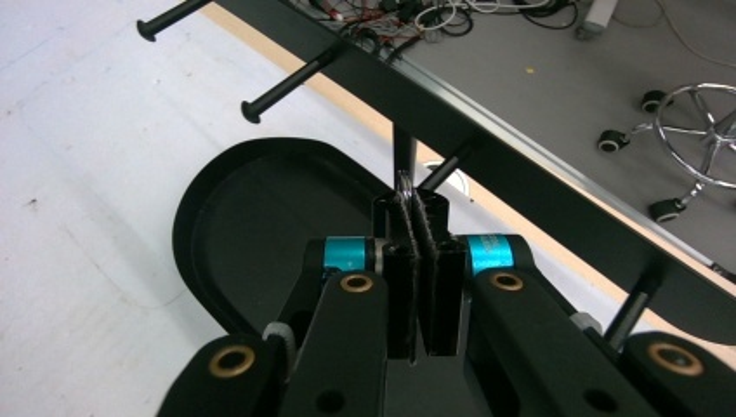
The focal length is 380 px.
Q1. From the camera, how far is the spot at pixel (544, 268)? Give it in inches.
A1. The camera is 11.8 in from the spot at pixel (544, 268).

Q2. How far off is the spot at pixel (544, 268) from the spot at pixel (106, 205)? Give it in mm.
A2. Close to 371 mm.

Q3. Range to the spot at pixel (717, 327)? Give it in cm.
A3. 10.4 cm from the camera.

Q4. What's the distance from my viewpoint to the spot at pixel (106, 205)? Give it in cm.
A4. The camera is 32.5 cm from the spot at pixel (106, 205).

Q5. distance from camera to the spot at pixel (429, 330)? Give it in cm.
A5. About 8.4 cm from the camera.

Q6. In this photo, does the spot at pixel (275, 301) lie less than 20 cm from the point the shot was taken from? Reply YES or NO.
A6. NO

